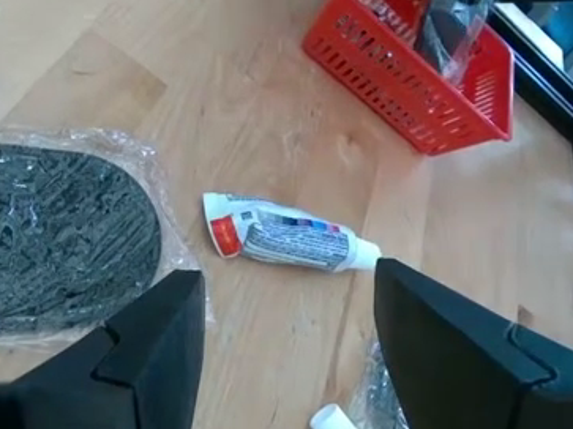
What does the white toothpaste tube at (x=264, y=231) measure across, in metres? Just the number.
0.027
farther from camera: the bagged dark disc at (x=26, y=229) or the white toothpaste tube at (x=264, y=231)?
white toothpaste tube
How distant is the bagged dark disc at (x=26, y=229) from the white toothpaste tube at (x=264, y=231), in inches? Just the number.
4.1
